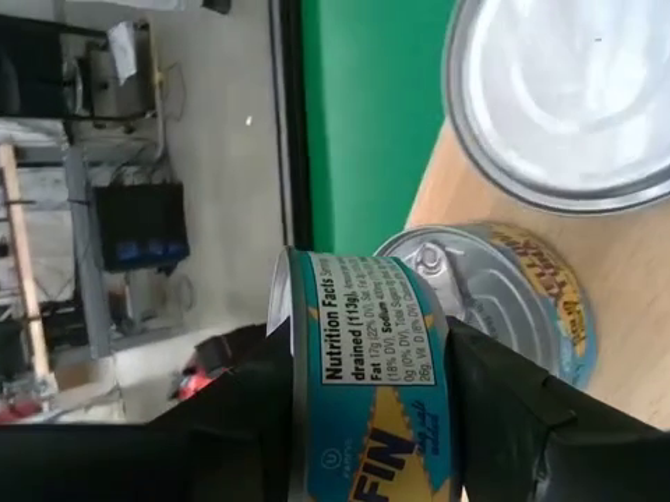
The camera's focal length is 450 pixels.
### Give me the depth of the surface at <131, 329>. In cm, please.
Looks like 314.2 cm.

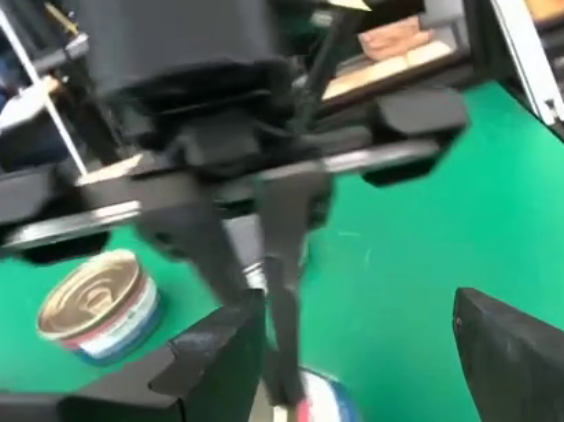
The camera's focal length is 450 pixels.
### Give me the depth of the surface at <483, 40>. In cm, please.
Looks like 43.2 cm.

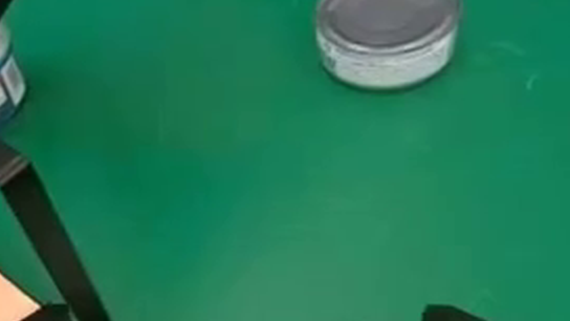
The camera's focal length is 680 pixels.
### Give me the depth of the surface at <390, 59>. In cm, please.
Looks like 41.8 cm.

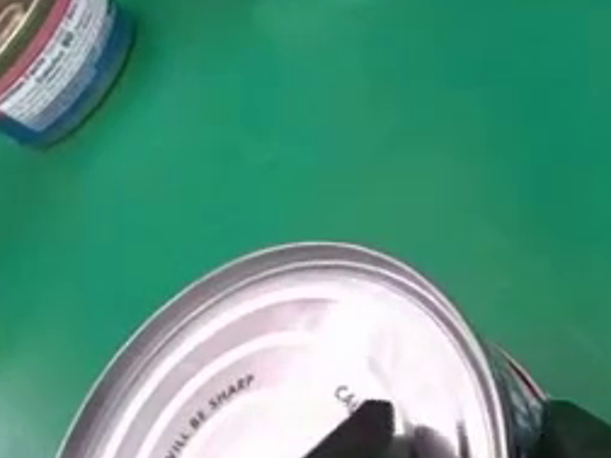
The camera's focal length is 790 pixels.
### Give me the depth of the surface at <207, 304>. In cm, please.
Looks like 13.9 cm.

